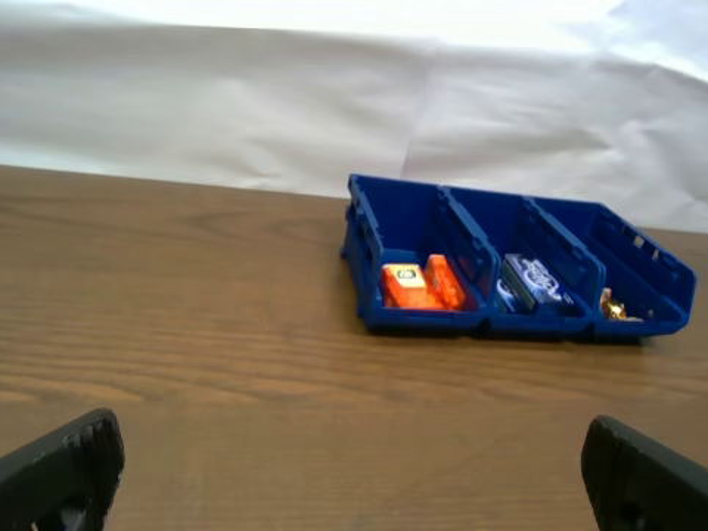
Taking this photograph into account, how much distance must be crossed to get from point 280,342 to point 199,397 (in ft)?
0.26

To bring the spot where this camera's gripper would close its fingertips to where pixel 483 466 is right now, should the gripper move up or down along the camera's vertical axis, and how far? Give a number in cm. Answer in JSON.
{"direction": "down", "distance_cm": 9.3}

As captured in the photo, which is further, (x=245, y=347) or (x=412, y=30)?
(x=412, y=30)

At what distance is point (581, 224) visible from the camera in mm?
545

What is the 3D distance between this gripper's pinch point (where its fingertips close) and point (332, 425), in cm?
22.8

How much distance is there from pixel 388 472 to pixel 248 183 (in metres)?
0.41

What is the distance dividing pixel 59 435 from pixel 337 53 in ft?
1.72

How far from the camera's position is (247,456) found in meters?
0.28

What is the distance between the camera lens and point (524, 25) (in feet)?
1.80

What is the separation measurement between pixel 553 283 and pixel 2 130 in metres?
0.61

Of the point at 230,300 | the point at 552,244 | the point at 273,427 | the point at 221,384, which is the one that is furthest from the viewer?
the point at 552,244

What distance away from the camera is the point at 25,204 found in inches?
18.72

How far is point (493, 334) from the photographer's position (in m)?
0.43

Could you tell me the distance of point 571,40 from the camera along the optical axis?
22.29 inches

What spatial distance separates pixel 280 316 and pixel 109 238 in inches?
7.60

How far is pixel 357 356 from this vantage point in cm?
37.6

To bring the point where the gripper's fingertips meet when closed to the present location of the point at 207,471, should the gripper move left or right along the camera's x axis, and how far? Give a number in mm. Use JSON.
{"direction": "left", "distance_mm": 81}

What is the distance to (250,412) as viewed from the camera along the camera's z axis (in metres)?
0.31

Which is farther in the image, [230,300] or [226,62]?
[226,62]

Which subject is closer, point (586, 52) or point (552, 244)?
point (552, 244)

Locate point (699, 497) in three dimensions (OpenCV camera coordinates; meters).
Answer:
(0.047, 0.031, 0.065)

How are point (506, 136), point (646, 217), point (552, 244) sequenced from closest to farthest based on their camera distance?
point (552, 244), point (506, 136), point (646, 217)

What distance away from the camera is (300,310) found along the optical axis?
16.20 inches

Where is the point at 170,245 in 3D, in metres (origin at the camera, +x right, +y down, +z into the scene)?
(-0.179, -0.019, 0.462)

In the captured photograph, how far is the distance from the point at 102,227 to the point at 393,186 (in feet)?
0.96

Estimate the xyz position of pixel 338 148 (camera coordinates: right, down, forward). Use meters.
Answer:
(-0.020, -0.145, 0.592)

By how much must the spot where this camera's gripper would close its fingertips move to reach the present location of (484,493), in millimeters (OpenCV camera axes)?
(81, 102, 194)
